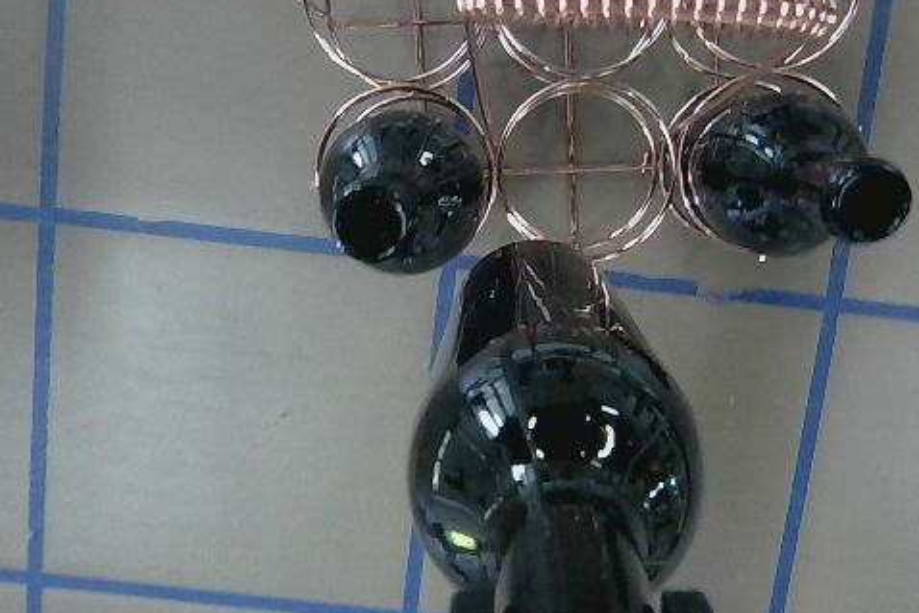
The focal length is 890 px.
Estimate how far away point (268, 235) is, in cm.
53.5
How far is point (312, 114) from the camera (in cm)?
52.3
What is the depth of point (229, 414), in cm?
55.4
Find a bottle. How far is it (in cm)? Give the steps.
Pixel: (783, 173)
Endpoints: (783, 94), (808, 248)
Apparent size = √((808 − 783)² + (248 − 94)²) = 156 px
True size ≈ 6.5 cm
Depth = focal length × true size / apparent size = 890 × 6.5 / 156 = 37.1 cm
